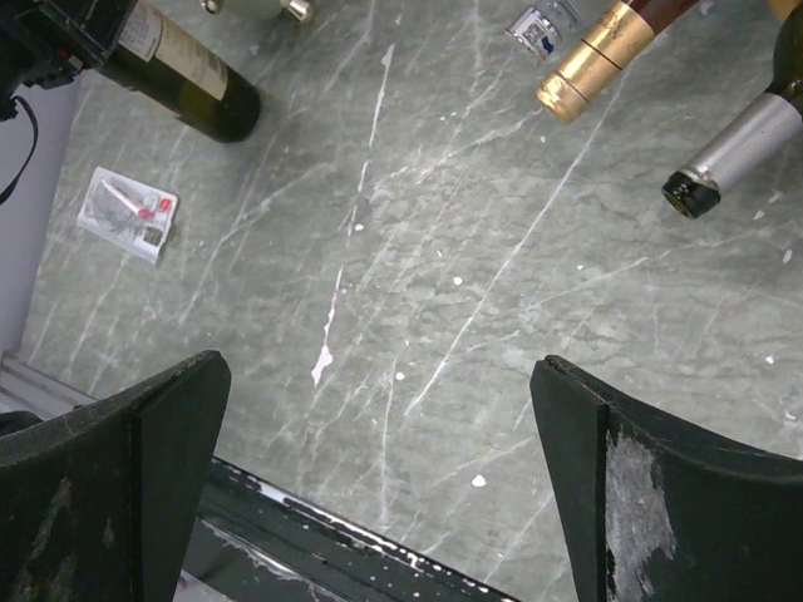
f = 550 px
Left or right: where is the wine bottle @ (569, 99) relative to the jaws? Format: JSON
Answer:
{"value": "right"}
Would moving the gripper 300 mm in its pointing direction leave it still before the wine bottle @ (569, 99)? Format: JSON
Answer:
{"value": false}
